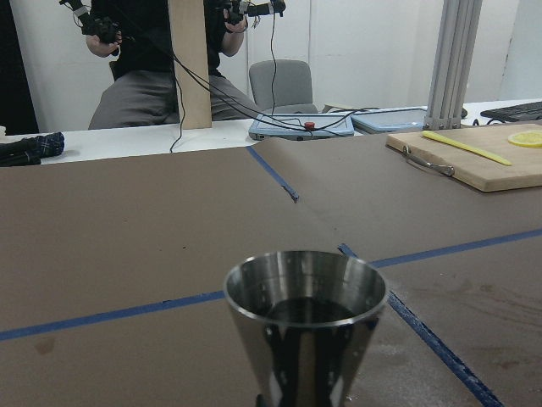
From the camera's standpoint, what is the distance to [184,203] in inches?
18.65

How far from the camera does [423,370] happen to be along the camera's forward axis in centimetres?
24.1

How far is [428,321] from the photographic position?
0.924 feet

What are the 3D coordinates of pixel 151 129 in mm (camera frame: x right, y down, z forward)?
(-379, -241, 1242)

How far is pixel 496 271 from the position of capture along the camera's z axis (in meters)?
0.338

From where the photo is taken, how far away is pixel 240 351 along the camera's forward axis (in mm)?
258

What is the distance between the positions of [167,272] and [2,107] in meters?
2.192

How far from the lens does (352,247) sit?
37.8 centimetres

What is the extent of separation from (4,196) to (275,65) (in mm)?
1811

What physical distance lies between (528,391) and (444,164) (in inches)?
14.98

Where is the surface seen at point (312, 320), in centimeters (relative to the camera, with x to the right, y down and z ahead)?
(1.5, 4.3, 14.8)

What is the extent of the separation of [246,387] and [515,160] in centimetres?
51.3

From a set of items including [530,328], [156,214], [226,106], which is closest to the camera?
[530,328]

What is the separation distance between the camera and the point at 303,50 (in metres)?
2.576

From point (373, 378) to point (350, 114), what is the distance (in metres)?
1.117

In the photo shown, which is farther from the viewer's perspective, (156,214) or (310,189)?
(310,189)

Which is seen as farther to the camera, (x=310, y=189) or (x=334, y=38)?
(x=334, y=38)

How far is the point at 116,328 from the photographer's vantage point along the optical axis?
27.7 centimetres

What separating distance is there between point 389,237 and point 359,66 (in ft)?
8.553

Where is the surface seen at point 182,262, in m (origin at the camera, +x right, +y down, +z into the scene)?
(-0.080, 0.051, 0.355)

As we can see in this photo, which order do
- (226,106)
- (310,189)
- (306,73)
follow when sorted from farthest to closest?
1. (306,73)
2. (226,106)
3. (310,189)

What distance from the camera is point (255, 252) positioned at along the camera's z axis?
37.1 centimetres

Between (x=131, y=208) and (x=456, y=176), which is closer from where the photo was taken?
(x=131, y=208)
